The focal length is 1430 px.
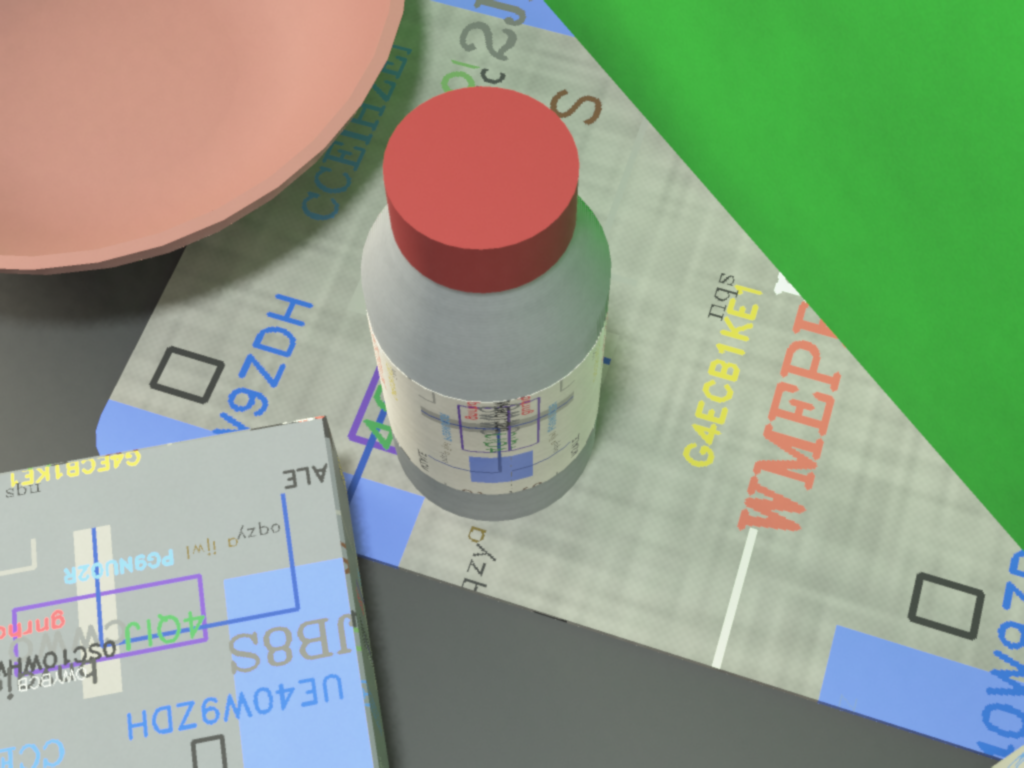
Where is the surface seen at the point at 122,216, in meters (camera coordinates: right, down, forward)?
(-0.088, -0.038, 0.323)

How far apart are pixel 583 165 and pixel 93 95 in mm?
117

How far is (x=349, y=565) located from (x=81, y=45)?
161mm

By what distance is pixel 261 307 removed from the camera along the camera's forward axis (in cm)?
31.8

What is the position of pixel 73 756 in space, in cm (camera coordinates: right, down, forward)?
(-7.4, 6.3, 24.2)

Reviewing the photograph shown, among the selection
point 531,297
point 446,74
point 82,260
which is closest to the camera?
point 531,297

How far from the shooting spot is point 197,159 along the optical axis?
33.0cm

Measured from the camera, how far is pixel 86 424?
0.307 m

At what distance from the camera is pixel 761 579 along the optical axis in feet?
0.947

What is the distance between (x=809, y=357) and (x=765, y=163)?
1.71 inches

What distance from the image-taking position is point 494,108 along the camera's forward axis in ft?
0.732

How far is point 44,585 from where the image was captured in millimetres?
255

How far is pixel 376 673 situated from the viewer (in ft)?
0.928

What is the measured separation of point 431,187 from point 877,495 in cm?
13.0

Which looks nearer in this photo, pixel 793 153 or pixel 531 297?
pixel 531 297

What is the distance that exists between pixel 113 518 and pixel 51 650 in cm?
2.6

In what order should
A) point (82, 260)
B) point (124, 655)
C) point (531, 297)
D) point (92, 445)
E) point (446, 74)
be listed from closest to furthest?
point (531, 297), point (124, 655), point (82, 260), point (92, 445), point (446, 74)

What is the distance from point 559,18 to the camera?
0.353 m

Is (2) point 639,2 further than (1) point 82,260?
Yes

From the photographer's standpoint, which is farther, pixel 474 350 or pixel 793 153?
pixel 793 153

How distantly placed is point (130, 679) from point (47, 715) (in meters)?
0.015

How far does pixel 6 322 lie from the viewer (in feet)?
1.046

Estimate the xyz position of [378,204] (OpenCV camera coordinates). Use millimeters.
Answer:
(-31, -41, 329)
